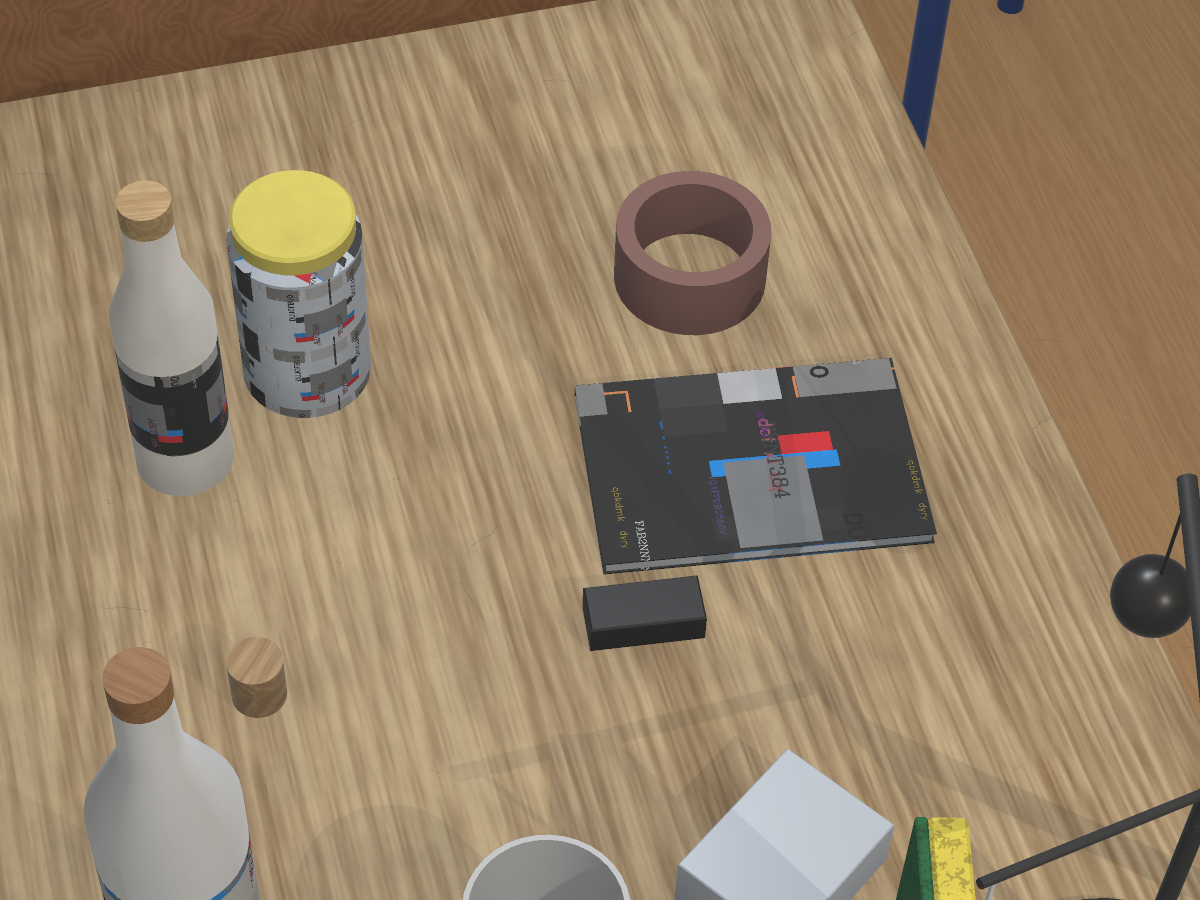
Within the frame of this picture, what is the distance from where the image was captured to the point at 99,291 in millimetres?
1715

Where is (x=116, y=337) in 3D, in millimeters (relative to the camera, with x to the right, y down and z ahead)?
(-276, -64, 1517)

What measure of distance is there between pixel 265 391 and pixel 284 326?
72mm

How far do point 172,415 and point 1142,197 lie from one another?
4.468 ft

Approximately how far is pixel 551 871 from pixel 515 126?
61.4 cm

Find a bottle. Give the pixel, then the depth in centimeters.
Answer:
[167, 352], 151.0 centimeters

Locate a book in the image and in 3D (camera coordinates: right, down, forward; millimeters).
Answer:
(751,465), at (93, 10, 1629)

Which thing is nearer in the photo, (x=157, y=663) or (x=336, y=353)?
(x=157, y=663)

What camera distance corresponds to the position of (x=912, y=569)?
5.242 feet

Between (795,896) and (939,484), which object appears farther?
(939,484)

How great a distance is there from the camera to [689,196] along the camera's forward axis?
5.675 ft

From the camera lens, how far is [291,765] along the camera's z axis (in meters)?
1.504

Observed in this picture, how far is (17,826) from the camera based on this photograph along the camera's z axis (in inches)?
58.11

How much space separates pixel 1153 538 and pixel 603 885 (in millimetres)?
1133

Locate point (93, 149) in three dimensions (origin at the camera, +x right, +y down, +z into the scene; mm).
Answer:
(-342, -203, 1792)

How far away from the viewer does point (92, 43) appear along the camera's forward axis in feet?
5.895

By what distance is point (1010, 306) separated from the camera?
2549 millimetres

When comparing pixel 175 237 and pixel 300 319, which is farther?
pixel 300 319

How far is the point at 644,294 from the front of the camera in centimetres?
169.0
